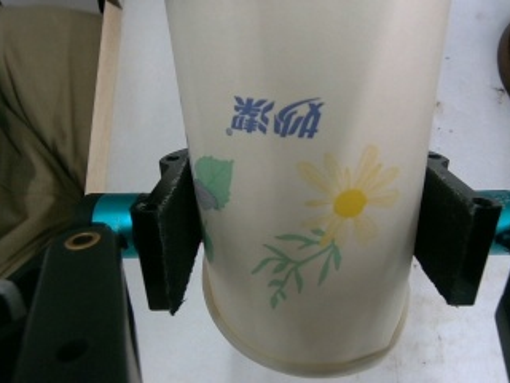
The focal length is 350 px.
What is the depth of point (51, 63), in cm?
31.0
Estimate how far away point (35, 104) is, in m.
0.305
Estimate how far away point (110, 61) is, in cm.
22.1
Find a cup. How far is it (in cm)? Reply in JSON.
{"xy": [308, 74], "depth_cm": 6.2}
